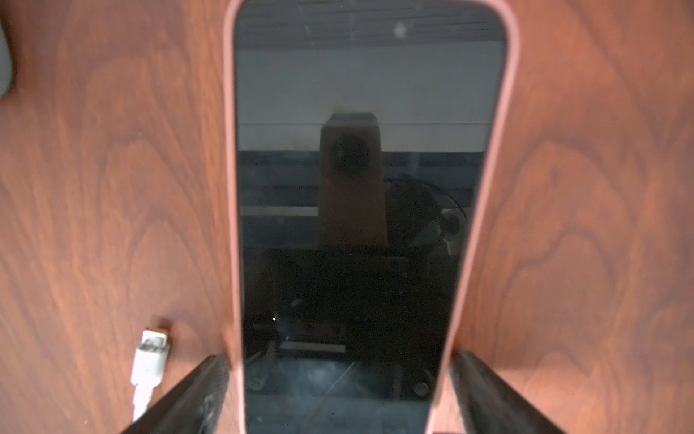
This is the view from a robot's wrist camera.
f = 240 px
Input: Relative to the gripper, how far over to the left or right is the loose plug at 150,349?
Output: About 7.7 cm to the left.
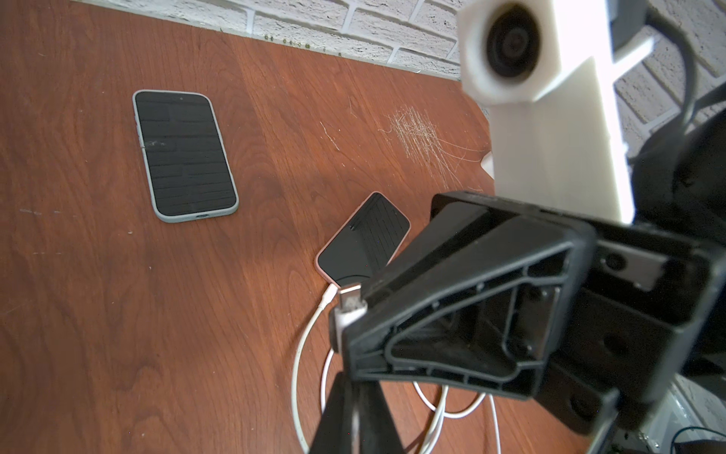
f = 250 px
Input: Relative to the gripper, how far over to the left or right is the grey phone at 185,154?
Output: About 18.2 cm to the left.
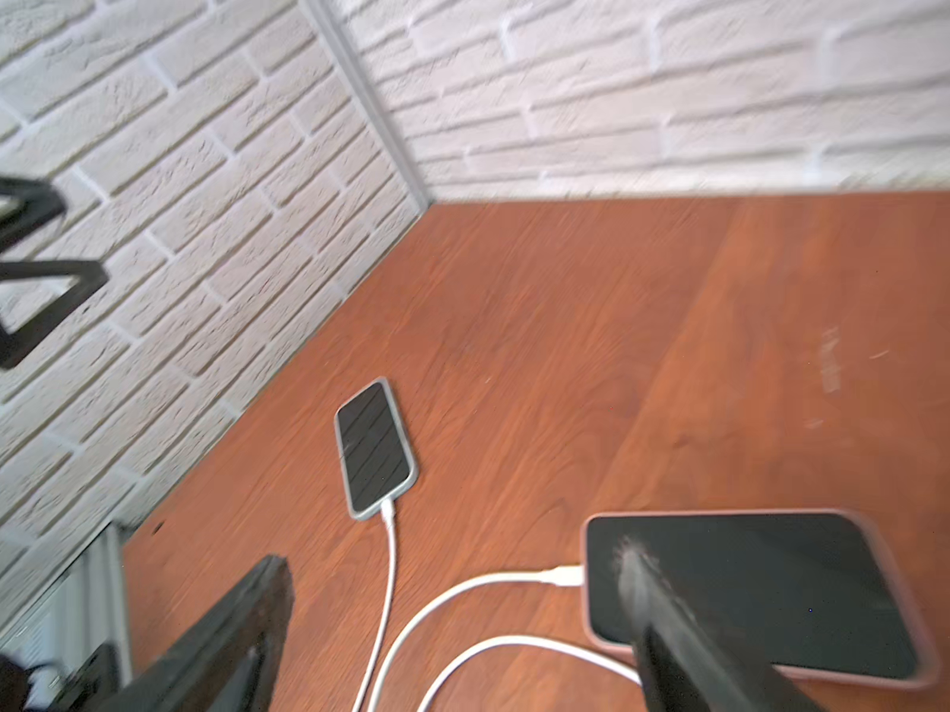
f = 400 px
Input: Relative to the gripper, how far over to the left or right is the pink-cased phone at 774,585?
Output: About 16.8 cm to the right.
